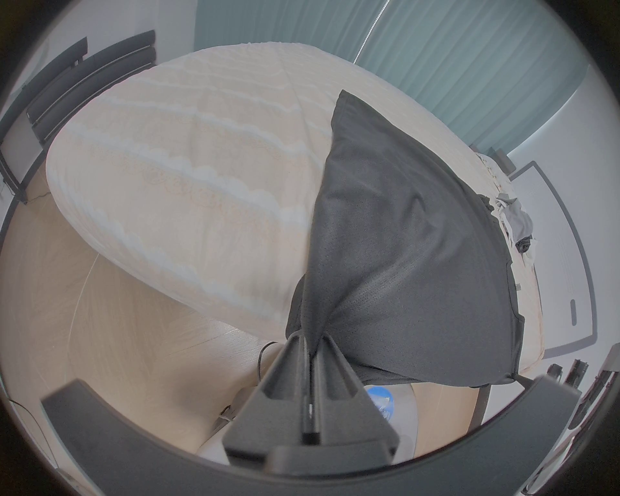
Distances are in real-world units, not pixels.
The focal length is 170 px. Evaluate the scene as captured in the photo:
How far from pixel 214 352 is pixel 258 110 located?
555 mm

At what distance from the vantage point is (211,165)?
0.397 feet

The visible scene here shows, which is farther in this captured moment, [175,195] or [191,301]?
[191,301]

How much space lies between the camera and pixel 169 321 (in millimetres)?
378

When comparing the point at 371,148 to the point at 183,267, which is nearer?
the point at 183,267

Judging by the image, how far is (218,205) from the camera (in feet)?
0.373

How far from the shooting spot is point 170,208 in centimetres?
10.2

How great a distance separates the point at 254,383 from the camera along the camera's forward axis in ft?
1.278

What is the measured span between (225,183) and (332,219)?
0.291ft

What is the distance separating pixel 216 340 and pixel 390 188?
53.8 centimetres

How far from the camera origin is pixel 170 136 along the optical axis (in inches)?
4.60

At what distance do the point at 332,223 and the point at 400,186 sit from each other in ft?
0.384

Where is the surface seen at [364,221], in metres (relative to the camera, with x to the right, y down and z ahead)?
(0.048, -0.022, 0.139)

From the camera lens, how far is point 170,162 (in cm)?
10.9

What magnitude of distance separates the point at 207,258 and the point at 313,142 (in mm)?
160

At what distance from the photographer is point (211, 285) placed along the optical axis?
0.107 meters

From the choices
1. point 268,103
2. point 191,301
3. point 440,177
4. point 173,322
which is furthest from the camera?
point 173,322

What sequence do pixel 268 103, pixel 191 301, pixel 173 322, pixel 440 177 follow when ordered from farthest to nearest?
1. pixel 173 322
2. pixel 440 177
3. pixel 268 103
4. pixel 191 301

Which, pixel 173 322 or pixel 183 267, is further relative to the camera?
pixel 173 322

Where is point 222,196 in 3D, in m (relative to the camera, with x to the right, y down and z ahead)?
(-0.066, -0.039, 0.116)

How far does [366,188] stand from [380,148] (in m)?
0.095

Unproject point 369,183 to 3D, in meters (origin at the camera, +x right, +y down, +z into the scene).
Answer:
(0.061, -0.064, 0.156)

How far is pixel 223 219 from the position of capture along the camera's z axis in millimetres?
113
